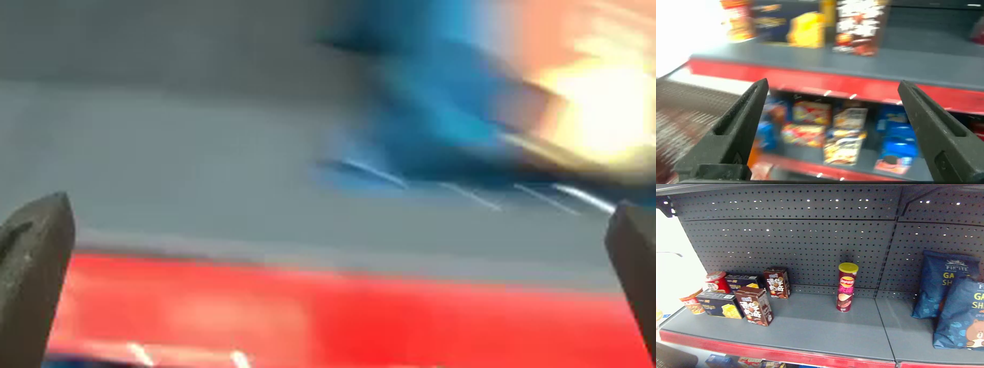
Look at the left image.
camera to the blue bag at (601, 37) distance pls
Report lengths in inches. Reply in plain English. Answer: The estimated depth of the blue bag at (601, 37) from the camera is 10.6 in.
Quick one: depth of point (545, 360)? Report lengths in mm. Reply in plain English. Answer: Relative to the camera, point (545, 360) sits at a depth of 288 mm.
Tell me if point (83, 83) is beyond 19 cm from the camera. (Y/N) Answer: Y
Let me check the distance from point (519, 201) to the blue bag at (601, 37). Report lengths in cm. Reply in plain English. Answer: The estimated distance from the blue bag at (601, 37) to point (519, 201) is 7.8 cm.
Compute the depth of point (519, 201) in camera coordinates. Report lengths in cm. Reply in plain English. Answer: Along the camera's viewing axis, point (519, 201) is 31.4 cm out.
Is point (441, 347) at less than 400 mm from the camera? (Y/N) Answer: Y
